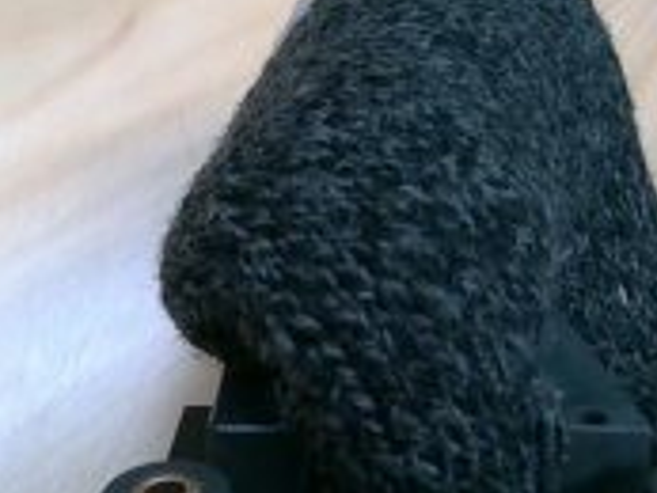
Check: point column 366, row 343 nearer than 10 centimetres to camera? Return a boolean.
true
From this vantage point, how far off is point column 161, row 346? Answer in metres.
0.233 metres
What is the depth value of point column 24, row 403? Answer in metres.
0.190 metres
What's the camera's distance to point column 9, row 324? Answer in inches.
7.9 inches
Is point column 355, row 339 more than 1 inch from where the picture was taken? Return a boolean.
true
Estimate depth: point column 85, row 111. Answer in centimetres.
27.4 centimetres
